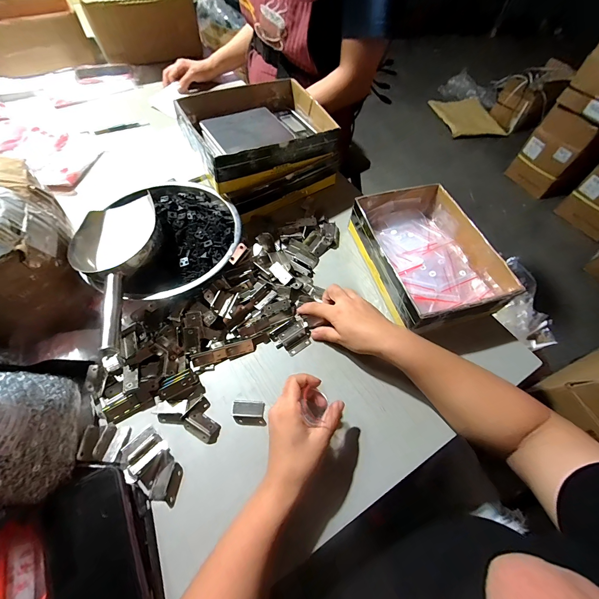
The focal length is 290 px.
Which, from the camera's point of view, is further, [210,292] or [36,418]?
[210,292]

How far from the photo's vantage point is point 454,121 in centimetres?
219.8

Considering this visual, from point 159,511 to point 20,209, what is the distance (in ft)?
1.341

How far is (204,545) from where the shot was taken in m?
0.316

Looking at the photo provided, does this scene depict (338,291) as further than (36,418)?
Yes

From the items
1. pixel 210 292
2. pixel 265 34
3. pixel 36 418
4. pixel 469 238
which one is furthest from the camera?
pixel 265 34

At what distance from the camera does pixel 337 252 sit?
0.541 meters

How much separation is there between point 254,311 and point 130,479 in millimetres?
260

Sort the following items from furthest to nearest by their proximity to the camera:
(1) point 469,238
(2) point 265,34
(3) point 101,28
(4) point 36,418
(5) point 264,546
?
(3) point 101,28 > (2) point 265,34 > (1) point 469,238 > (4) point 36,418 > (5) point 264,546

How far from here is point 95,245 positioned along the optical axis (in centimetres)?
43.9

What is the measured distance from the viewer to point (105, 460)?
345 millimetres

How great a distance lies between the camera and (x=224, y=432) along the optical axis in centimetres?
37.6

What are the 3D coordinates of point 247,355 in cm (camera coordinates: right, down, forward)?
(-7.9, 8.5, 43.1)

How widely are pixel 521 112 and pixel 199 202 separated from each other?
2.526m

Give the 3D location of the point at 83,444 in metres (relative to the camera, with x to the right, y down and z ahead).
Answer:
(-0.266, 0.178, 0.352)

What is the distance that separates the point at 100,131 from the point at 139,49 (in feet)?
1.275

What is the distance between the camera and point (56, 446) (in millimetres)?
315

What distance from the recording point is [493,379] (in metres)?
0.357

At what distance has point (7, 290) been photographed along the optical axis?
0.349 m

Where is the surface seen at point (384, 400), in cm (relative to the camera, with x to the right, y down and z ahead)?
(12.0, 14.2, 40.1)

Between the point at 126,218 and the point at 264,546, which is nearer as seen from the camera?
the point at 264,546

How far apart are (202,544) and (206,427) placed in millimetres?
119

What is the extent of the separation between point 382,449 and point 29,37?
4.215 ft
